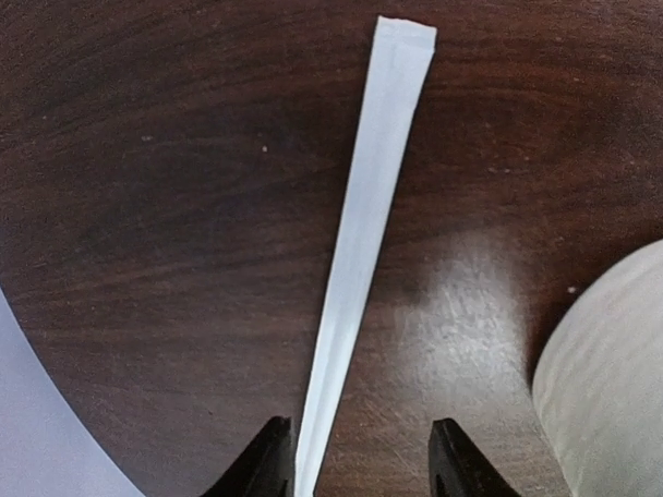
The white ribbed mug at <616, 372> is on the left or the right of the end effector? Right
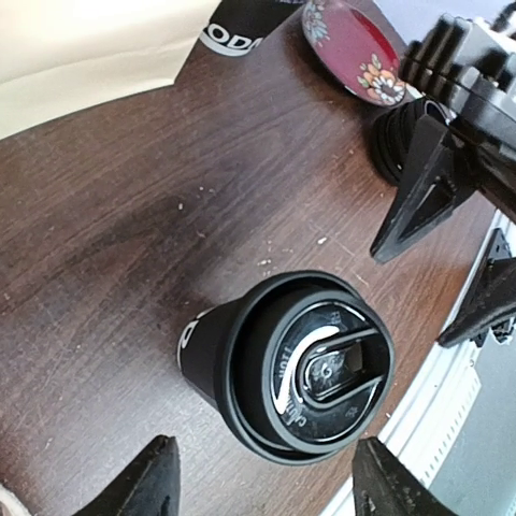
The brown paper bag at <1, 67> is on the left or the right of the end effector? Left
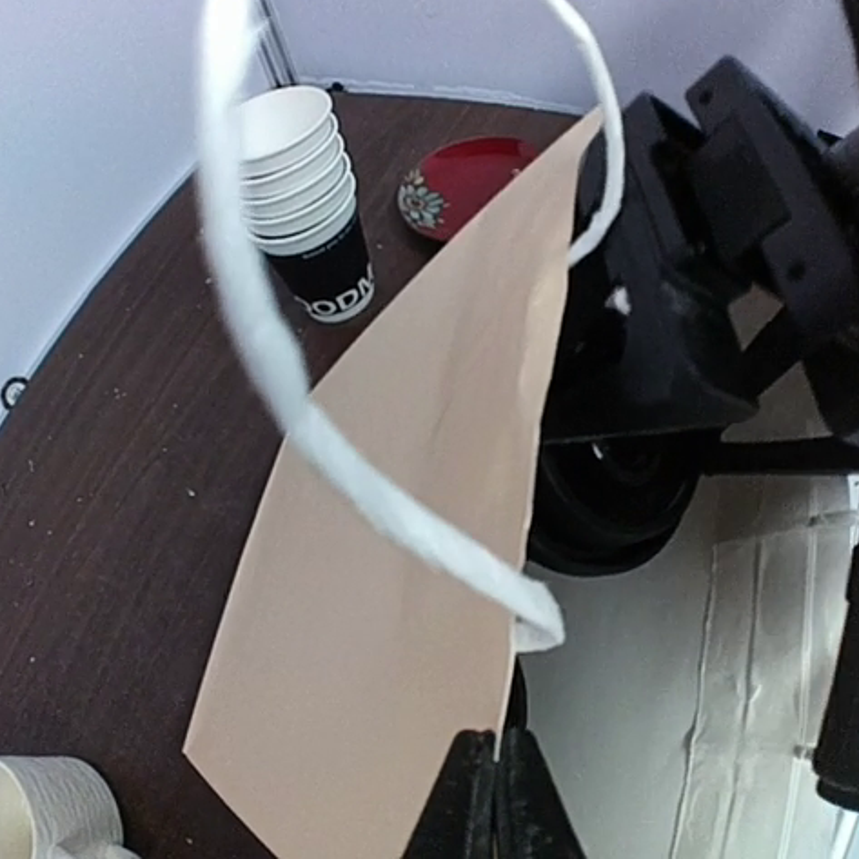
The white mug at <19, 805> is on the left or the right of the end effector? Left
